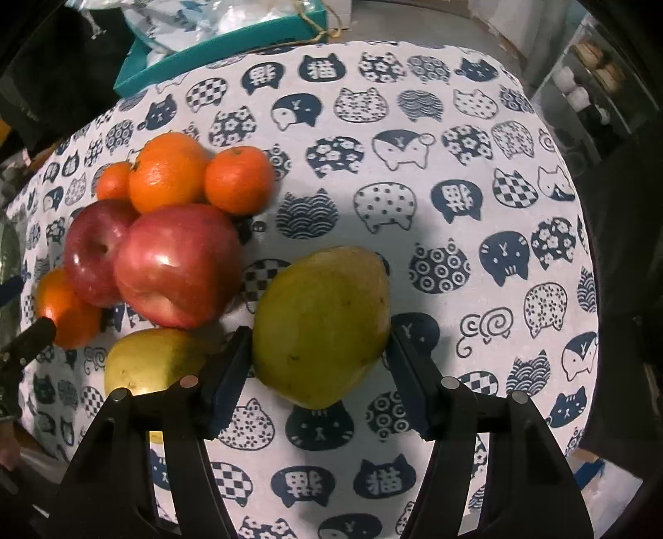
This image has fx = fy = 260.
(1) I'm trying to tell which is farther from the camera, the spot at pixel (259, 213) or the spot at pixel (254, 361).
Options: the spot at pixel (259, 213) | the spot at pixel (254, 361)
Solution: the spot at pixel (259, 213)
(2) please estimate depth for the spot at pixel (311, 338)
Options: 5 cm | 9 cm | 2 cm | 3 cm
Solution: 9 cm
(3) camera to the spot at pixel (318, 262) distance pls
Options: 19 cm | 10 cm
Solution: 10 cm
(4) In the actual world, the spot at pixel (318, 262) is how far from the spot at pixel (311, 338)? No need to be exact.
Solution: 3 cm.
(5) Checking: how far is the spot at pixel (259, 213) from the spot at pixel (269, 433)?
Options: 14 cm | 1 cm | 3 cm | 7 cm
Solution: 14 cm
(6) Depth ordering question: the spot at pixel (269, 433) in front of the spot at pixel (281, 223) relative to the camera?
Options: No | Yes
Solution: Yes
(7) If I'm looking through this camera, how far away is the spot at pixel (253, 427)?
Options: 3 cm | 7 cm | 13 cm
Solution: 13 cm
